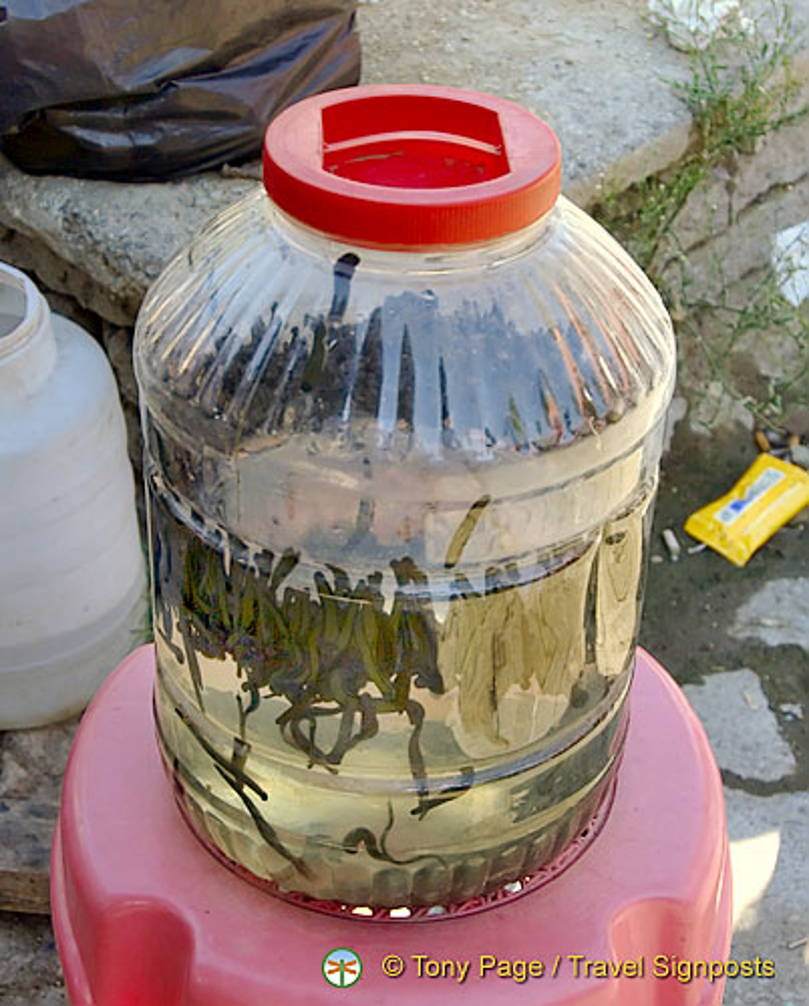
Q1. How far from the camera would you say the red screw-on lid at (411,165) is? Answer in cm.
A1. 77.5 cm

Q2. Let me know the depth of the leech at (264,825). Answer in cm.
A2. 85.1 cm

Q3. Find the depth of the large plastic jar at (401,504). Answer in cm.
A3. 77.8 cm

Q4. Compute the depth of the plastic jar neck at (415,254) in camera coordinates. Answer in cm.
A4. 73.9 cm

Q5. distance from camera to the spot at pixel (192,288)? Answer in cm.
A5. 82.0 cm

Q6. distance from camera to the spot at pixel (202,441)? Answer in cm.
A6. 80.2 cm

